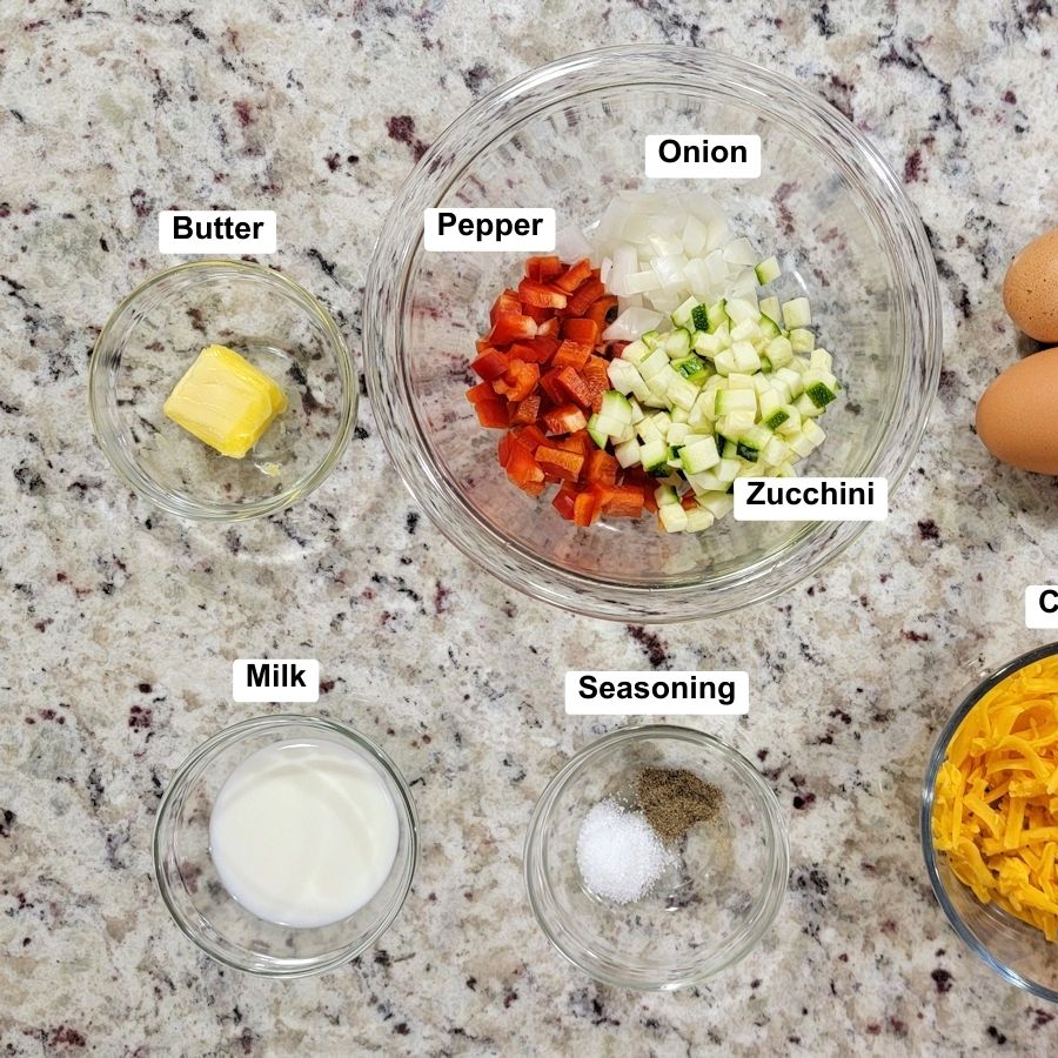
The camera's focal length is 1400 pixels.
### From this photo, how wide is the large glass bowl at column 576, row 178?
Roughly 18.7 cm

### From this photo, how wide is the pat of butter?
Roughly 3.3 cm

### From this photo, how wide is the pile of salt?
Roughly 2.9 cm

